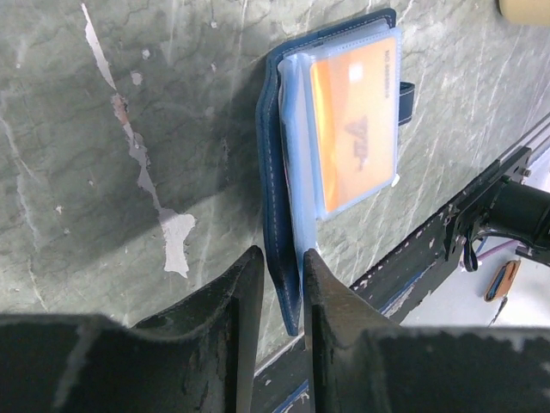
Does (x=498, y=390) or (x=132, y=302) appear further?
(x=132, y=302)

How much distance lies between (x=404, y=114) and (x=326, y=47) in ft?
0.251

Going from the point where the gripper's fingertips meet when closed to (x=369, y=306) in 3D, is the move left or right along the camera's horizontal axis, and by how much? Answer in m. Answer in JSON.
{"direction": "right", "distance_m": 0.019}

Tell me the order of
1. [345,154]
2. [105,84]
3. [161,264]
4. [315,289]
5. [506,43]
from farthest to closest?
[506,43] → [345,154] → [161,264] → [105,84] → [315,289]

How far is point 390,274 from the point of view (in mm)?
339

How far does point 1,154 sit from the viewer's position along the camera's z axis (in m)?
0.116

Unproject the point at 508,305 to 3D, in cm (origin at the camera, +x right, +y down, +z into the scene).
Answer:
(60.9, 25.6, 92.2)

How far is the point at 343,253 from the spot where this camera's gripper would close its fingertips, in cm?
12.9

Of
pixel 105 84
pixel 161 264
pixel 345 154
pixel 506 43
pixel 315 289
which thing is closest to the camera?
pixel 315 289

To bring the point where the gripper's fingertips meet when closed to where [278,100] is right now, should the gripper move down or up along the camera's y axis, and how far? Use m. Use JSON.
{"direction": "up", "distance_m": 0.062}

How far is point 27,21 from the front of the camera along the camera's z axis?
0.107 metres

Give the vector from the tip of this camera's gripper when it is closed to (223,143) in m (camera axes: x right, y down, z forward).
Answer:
(-0.026, -0.046, 0.016)

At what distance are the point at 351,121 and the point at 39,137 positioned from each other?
0.436ft

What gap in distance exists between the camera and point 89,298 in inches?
6.00

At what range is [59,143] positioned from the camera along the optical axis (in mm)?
124

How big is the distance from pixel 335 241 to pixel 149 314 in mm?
131

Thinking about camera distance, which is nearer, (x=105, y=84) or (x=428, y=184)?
(x=105, y=84)

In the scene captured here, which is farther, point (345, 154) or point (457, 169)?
point (457, 169)

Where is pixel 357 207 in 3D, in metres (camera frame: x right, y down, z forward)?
(0.059, 0.001, 0.258)

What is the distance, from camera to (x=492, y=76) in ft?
1.062

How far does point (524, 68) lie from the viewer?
367 mm

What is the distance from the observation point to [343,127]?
0.184 meters

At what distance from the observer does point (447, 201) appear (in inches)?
14.36

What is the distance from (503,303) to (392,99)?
90.0cm

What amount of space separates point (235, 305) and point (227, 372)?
1.6 centimetres

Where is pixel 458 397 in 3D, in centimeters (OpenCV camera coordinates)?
(1.5, 1.6, 2.9)

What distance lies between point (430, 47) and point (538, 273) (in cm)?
90.5
